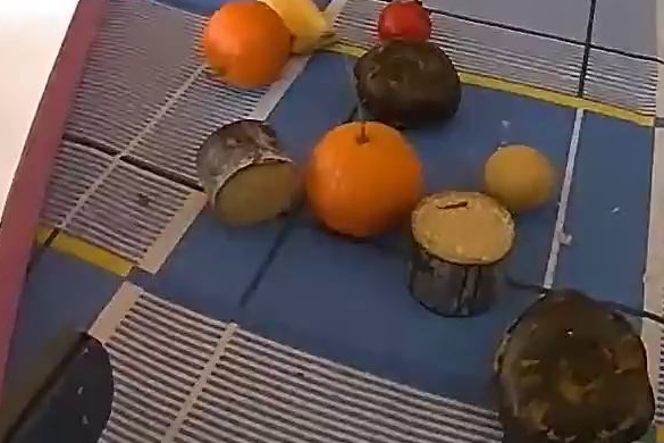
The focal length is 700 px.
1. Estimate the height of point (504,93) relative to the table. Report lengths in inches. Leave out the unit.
0.0
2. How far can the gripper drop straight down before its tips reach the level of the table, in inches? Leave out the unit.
3.1
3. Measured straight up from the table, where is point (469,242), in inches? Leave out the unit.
0.9
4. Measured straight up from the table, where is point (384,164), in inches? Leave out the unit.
1.1
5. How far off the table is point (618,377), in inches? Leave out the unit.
0.9
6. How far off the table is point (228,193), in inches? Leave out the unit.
0.8
